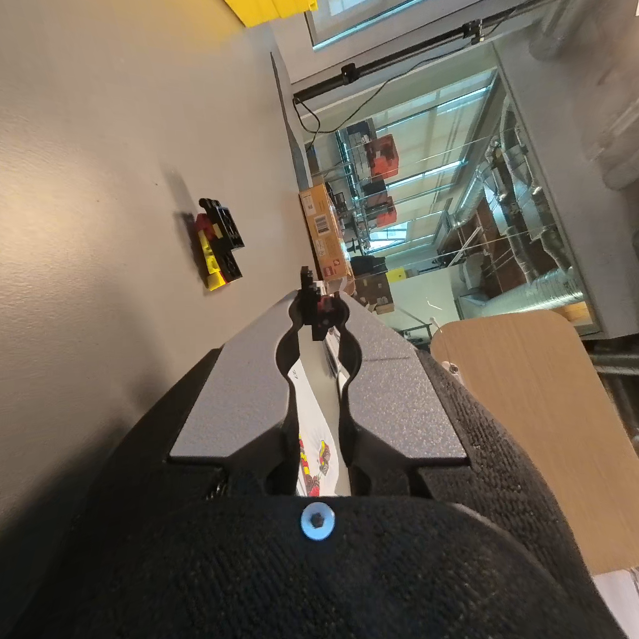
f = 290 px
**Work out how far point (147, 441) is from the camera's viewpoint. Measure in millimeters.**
I'd say 68 mm.

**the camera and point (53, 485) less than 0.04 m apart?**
No

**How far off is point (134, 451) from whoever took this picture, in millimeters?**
It's roughly 66 mm from the lens.

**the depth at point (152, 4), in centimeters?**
Looks like 18.1 cm.

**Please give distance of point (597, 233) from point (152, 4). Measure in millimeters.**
Straight line: 3332 mm.

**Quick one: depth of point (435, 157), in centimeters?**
Close to 496.0 cm.

